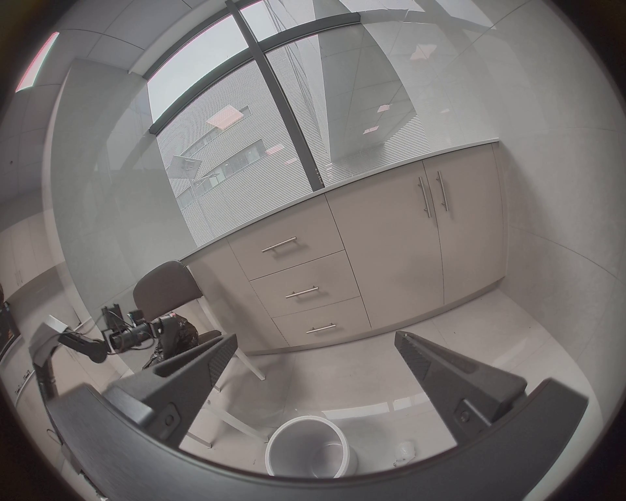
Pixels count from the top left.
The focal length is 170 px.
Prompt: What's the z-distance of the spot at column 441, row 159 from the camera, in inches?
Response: 18.5

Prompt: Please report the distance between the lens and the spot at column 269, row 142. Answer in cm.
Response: 94.6

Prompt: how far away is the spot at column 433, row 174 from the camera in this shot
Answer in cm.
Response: 49.5

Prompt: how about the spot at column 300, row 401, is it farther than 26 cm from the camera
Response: Yep.

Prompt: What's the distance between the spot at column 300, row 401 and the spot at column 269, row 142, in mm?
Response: 1446

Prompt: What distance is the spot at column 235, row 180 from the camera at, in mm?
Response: 1059

